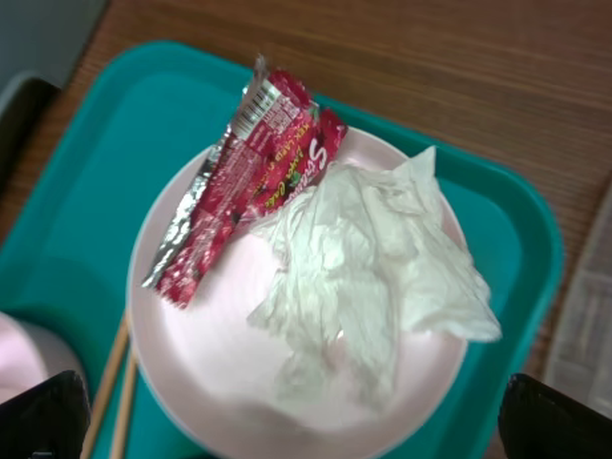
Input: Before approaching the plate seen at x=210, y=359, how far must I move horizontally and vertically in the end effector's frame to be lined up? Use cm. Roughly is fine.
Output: 5 cm to the left, 9 cm down.
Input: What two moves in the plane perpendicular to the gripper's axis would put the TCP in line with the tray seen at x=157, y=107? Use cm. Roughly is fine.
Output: 9 cm to the left, 3 cm up.
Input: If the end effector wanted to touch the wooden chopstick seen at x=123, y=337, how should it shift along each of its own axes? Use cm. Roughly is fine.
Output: 10 cm to the left, 9 cm down, 14 cm forward.
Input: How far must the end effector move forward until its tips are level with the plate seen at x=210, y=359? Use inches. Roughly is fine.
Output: ~5 in.
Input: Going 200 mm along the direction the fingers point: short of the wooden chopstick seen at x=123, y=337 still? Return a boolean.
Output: False
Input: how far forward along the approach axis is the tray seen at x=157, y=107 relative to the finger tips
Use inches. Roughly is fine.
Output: ~9 in.
